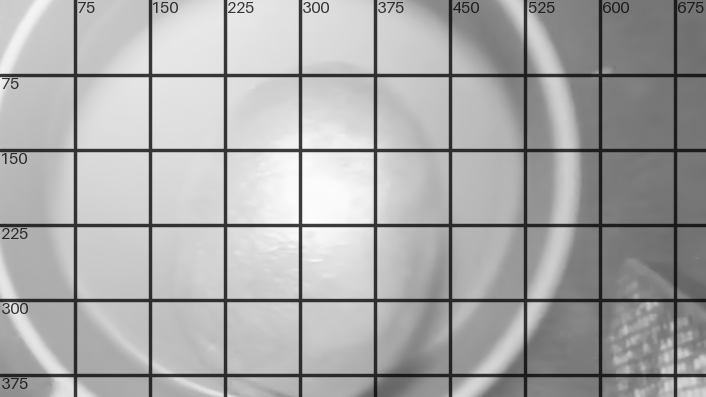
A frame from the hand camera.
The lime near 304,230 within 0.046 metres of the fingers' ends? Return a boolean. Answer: False
